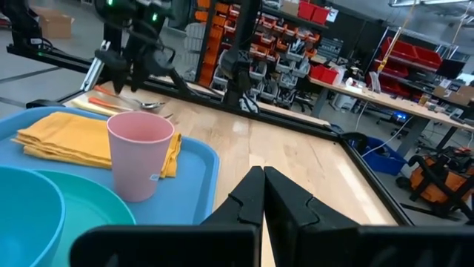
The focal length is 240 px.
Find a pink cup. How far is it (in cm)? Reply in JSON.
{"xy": [141, 130], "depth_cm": 33.9}
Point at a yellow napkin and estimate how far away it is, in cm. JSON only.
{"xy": [67, 138], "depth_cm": 38.9}
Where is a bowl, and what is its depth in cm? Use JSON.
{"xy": [32, 199], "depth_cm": 21.8}
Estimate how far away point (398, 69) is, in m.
3.62
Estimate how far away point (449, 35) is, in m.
3.92
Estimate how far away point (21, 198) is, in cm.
22.0
